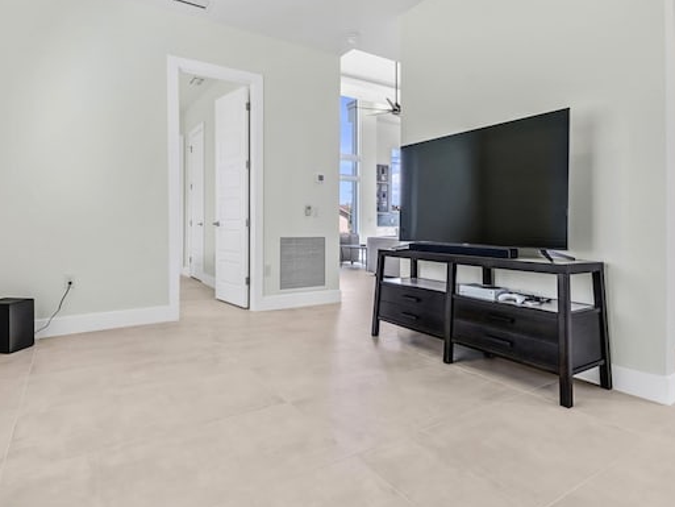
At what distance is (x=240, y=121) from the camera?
4701 millimetres

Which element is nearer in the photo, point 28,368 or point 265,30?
point 28,368

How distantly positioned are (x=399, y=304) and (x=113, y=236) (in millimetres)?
2521

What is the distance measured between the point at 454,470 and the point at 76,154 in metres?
3.67

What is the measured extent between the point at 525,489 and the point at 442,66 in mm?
3104

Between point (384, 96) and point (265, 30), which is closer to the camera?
point (265, 30)

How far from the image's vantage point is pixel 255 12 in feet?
13.3

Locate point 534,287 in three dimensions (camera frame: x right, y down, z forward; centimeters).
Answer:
(128, 22, 279)

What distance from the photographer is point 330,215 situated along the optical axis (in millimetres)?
5050

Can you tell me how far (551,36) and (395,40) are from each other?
2.23 metres

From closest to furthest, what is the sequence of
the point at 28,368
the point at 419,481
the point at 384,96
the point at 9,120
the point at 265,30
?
the point at 419,481 < the point at 28,368 < the point at 9,120 < the point at 265,30 < the point at 384,96

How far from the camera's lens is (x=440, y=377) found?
2493 mm

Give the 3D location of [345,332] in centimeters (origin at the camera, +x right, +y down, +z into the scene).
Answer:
(7, 65, 359)

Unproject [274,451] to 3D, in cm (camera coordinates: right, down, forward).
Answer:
(-24, 76, 166)

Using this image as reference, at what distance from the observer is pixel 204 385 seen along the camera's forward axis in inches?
94.2

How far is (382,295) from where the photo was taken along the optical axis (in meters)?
3.40

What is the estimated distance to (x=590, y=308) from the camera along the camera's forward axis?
2264 mm

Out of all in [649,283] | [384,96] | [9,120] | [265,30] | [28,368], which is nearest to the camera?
[649,283]

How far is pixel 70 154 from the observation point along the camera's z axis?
3.59 m

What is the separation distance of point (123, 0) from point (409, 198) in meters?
3.00

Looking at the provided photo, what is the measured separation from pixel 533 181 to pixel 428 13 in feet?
6.70

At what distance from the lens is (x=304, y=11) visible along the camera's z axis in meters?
4.01

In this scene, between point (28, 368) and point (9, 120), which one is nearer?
point (28, 368)
